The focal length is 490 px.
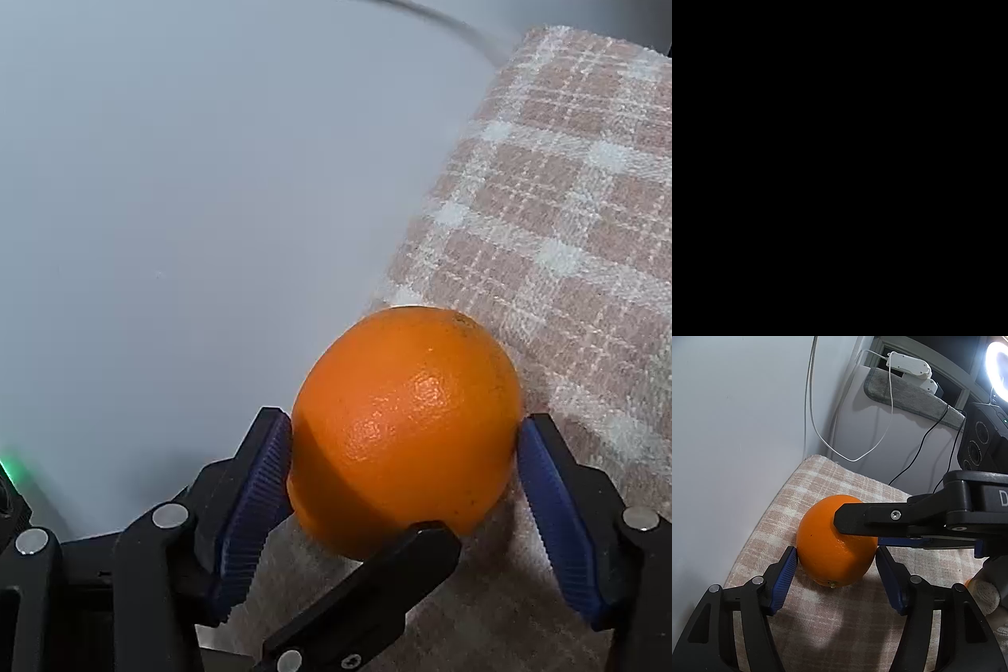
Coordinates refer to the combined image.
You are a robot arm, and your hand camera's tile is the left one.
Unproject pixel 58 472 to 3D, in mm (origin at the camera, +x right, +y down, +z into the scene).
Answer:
(-113, 56, 169)

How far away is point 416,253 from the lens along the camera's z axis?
0.17 meters

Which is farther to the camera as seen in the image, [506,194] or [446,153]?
[446,153]

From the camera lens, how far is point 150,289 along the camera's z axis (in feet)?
0.51

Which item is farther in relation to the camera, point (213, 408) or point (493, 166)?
point (213, 408)

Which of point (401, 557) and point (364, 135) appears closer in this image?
point (401, 557)

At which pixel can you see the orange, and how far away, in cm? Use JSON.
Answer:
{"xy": [407, 424], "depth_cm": 10.6}

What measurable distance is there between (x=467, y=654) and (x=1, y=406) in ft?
0.57

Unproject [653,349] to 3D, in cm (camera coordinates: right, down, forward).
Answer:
(7.6, 0.5, 10.0)

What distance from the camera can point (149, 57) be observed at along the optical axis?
12.1cm

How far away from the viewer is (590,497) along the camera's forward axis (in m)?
0.08

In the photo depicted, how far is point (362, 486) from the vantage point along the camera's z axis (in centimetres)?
11.1

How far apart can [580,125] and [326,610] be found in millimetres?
152

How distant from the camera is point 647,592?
5.2 centimetres

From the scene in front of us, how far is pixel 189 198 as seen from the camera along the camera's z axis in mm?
148

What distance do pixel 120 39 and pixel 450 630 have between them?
0.644 feet

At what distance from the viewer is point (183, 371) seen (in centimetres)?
17.5
